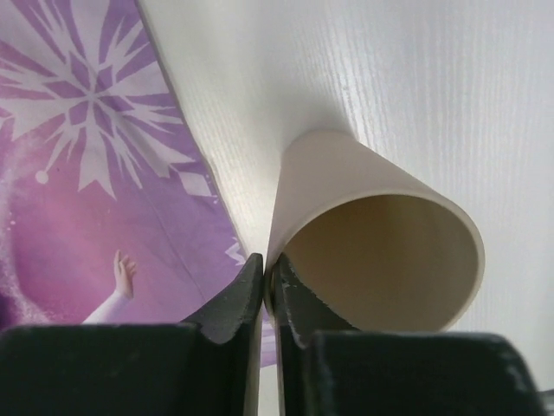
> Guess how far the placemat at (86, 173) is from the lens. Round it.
About 23 cm from the camera.
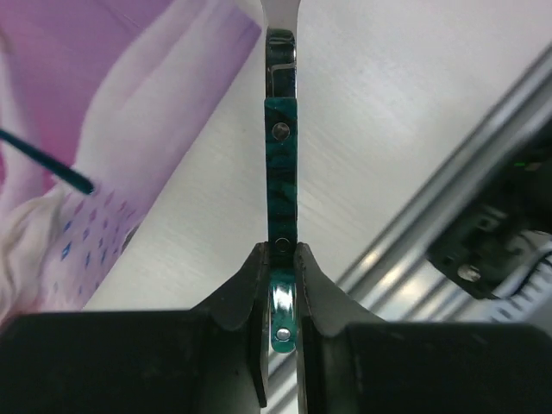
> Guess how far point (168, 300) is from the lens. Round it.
About 27 cm from the camera.
